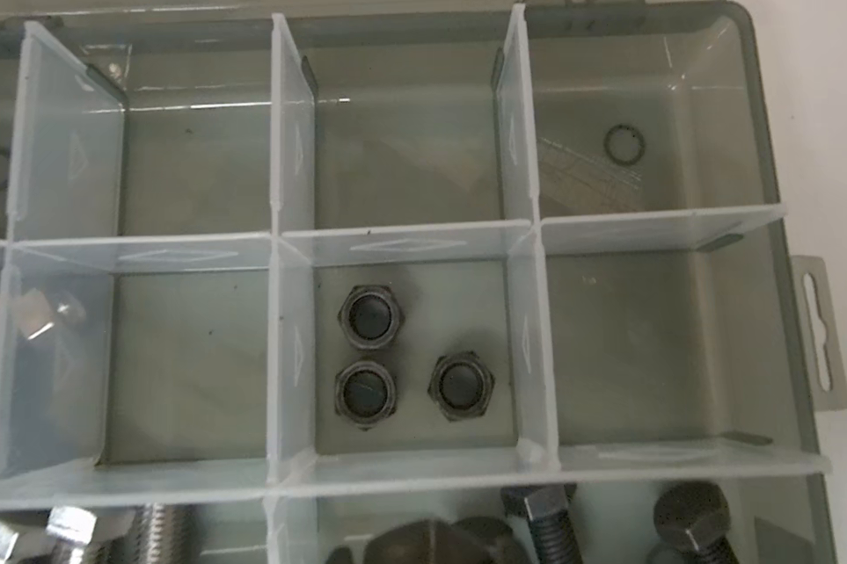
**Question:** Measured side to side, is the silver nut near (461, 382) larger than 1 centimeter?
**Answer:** Yes

